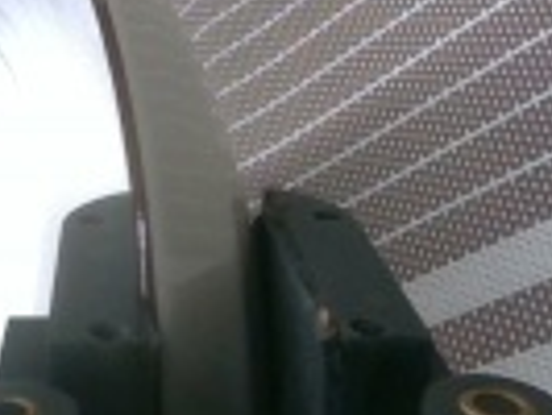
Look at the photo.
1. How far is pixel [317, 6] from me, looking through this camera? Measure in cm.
approx. 24.9 centimeters
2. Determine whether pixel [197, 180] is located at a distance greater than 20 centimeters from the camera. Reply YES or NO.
NO
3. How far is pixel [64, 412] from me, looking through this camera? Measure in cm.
approx. 6.8 centimeters
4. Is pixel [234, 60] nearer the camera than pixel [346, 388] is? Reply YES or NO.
NO
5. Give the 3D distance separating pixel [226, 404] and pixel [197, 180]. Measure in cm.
approx. 2.3 centimeters
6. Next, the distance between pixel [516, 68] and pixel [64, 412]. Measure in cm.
approx. 15.7 centimeters
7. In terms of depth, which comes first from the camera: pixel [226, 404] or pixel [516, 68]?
pixel [226, 404]
